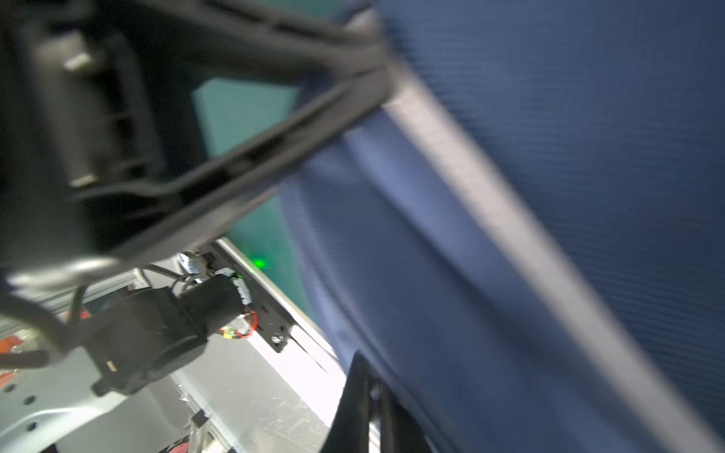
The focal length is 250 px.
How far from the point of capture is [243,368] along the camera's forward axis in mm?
429

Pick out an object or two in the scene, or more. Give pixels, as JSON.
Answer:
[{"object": "blue fabric", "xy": [549, 157]}]

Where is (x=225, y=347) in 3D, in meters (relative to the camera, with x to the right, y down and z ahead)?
(-0.258, 0.210, 0.441)

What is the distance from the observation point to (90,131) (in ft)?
0.17

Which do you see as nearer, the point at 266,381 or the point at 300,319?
the point at 300,319

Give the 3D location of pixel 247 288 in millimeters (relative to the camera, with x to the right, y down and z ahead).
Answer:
(-170, 88, 343)

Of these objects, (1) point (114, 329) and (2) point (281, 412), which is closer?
(1) point (114, 329)

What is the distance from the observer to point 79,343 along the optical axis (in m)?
0.22

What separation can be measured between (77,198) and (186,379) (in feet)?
2.44

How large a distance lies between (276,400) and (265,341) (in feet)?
0.42

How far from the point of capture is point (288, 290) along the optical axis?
0.32 metres

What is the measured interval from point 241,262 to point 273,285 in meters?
0.06

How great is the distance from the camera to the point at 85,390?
8.16 inches

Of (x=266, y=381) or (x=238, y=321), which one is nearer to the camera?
(x=238, y=321)

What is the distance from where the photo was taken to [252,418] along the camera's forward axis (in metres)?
0.47

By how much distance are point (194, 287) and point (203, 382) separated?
1.163 ft

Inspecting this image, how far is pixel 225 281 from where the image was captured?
0.34 metres

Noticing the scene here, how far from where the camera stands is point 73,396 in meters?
0.20
